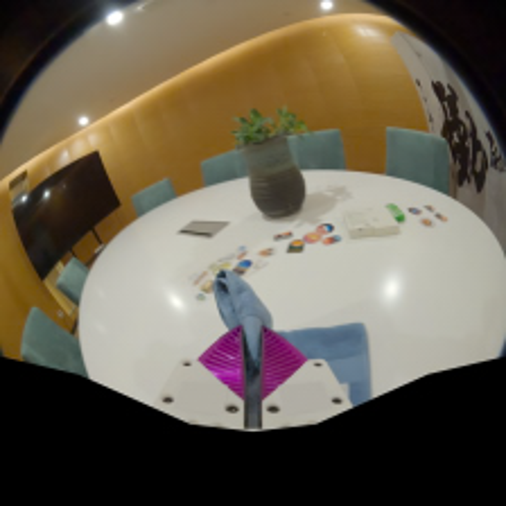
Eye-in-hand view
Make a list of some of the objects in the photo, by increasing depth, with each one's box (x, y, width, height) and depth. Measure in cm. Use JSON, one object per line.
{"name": "green plastic object", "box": [386, 203, 18, 18], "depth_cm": 46.1}
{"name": "white box", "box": [343, 208, 57, 29], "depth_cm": 47.1}
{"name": "round colorful sticker", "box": [303, 233, 18, 11], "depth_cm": 54.4}
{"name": "round colorful sticker", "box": [316, 224, 18, 11], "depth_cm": 55.7}
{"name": "dark ceramic vase", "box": [242, 136, 63, 83], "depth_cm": 60.5}
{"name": "gray notebook", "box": [178, 221, 50, 16], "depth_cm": 83.8}
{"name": "teal chair", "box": [287, 129, 59, 40], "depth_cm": 131.0}
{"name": "teal chair", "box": [201, 149, 47, 36], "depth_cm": 173.2}
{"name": "teal chair", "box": [131, 178, 45, 39], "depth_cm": 187.7}

